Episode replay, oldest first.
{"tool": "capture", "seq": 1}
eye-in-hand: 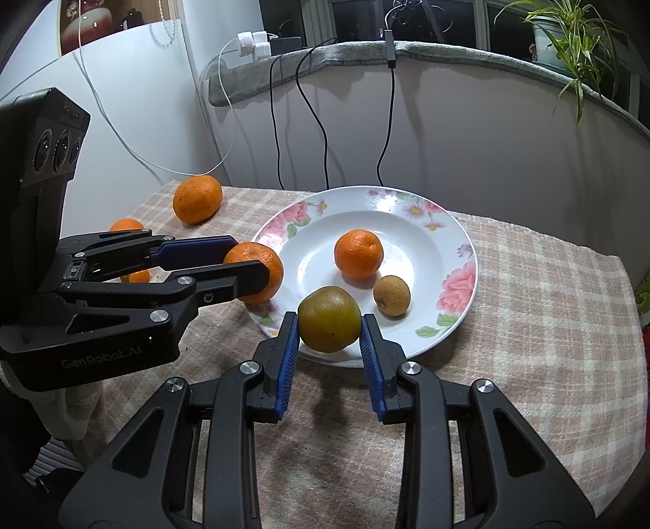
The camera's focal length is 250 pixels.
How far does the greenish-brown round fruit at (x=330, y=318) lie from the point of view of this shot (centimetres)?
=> 11.0
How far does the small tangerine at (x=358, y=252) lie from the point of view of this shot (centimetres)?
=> 17.4
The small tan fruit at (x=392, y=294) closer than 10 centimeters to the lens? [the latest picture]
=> No
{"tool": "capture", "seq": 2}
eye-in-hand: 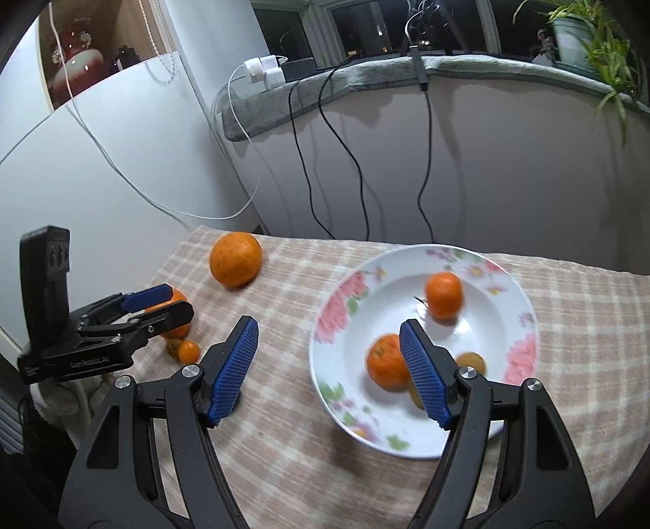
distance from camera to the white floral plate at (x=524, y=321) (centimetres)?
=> 13.9
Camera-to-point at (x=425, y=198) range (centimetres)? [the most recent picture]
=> 40.9
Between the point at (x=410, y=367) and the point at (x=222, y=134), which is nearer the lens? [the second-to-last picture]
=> point at (x=410, y=367)
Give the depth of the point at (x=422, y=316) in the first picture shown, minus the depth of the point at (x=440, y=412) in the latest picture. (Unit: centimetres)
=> 8.4
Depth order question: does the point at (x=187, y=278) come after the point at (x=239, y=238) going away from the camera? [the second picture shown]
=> Yes
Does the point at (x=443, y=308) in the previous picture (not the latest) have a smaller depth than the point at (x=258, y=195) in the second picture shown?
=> Yes
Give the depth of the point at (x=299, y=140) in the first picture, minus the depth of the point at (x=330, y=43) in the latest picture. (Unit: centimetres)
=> -33.3
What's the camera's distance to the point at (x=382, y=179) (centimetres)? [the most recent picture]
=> 42.2
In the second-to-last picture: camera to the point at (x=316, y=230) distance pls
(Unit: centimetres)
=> 23.0
